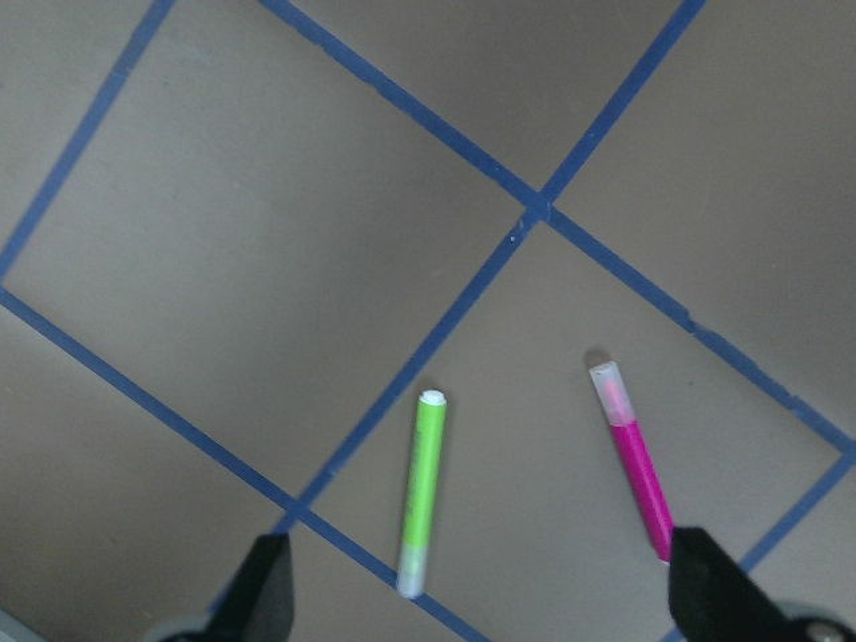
In the pointing direction, the distance still to close between the jaws and the purple pen is 199 mm.
Horizontally, the purple pen is offset from the gripper to the right.
